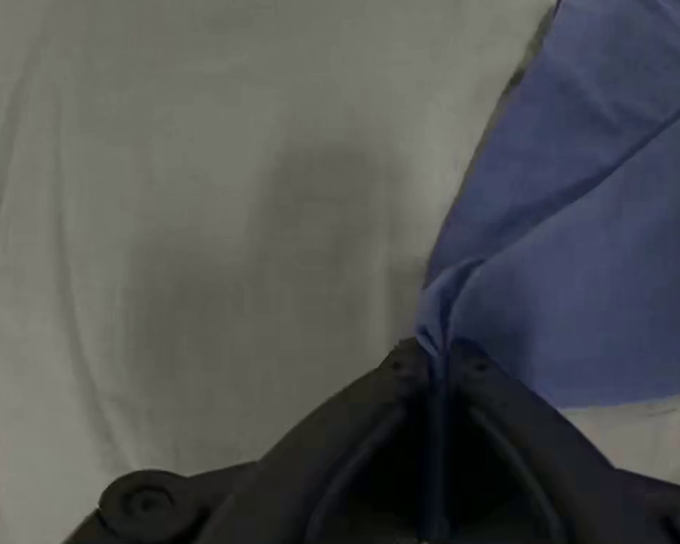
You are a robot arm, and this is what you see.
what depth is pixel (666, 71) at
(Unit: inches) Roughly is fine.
That's 6 in.
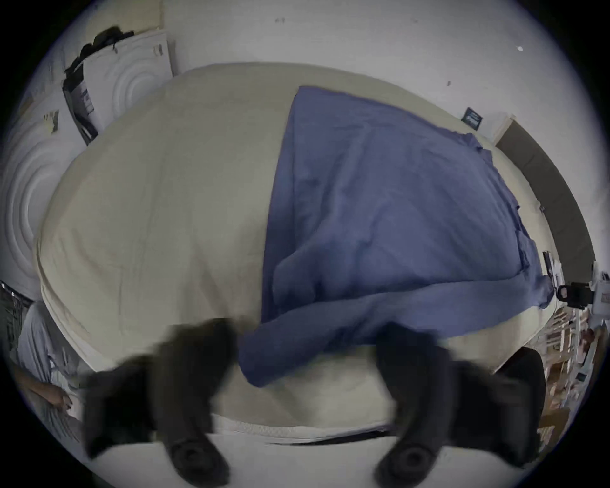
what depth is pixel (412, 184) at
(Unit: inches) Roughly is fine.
That's 8 in.
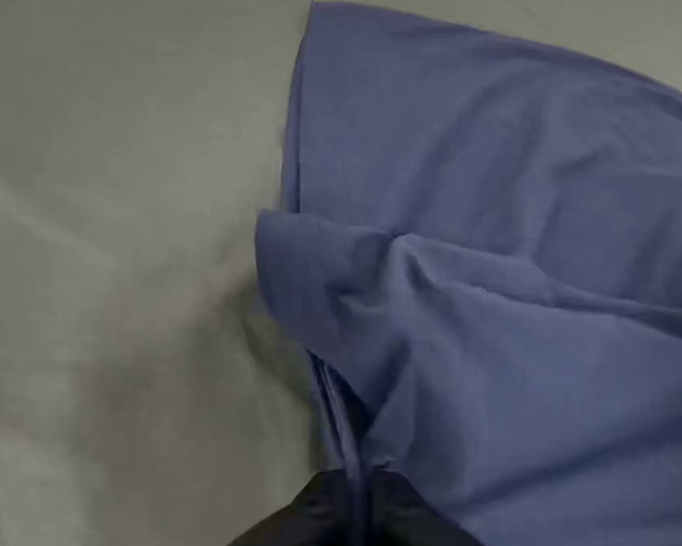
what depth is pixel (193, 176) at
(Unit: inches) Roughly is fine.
That's 8 in.
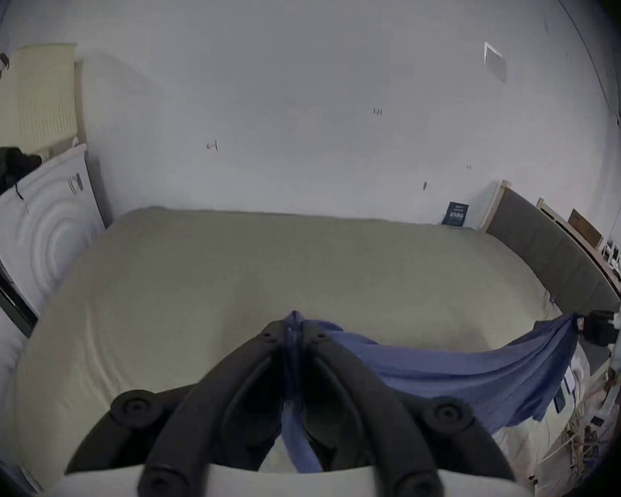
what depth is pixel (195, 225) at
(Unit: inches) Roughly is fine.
That's 29 in.
